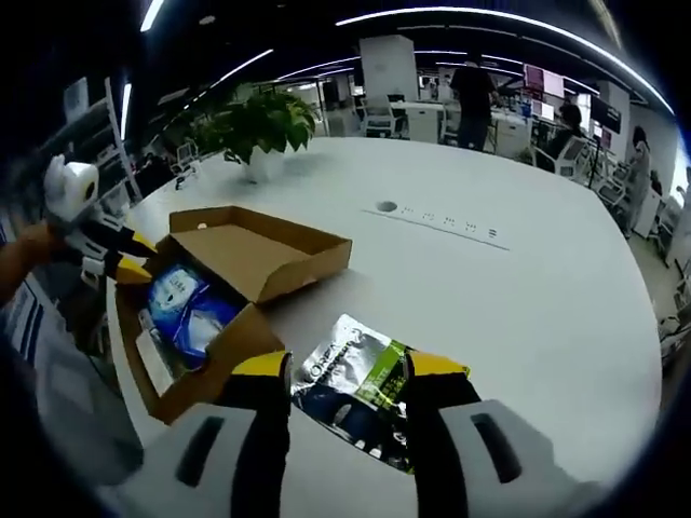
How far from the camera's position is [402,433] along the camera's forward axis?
6.05 inches

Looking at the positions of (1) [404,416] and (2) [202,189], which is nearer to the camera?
(1) [404,416]

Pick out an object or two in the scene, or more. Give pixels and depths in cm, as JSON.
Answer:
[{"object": "round inset", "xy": [388, 206], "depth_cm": 45.1}, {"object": "pouch", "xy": [357, 390], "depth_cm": 19.5}]

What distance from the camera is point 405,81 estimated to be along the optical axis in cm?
400.7

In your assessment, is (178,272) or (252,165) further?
(252,165)

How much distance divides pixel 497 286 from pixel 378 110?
3259mm

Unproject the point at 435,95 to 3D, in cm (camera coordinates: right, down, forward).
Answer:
(205.5, -367.7, 398.3)

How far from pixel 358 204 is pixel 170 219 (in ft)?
1.26

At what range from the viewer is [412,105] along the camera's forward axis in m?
2.46

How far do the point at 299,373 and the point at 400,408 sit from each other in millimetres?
110

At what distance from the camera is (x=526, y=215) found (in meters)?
0.38

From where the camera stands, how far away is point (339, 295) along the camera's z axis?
0.30 metres

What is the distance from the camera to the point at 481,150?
208.4 centimetres

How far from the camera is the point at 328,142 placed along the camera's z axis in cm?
97.6

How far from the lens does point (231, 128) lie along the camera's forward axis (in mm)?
511

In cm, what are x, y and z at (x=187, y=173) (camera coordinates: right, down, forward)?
(-103.8, -53.6, 114.9)

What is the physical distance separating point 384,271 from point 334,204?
0.23 m
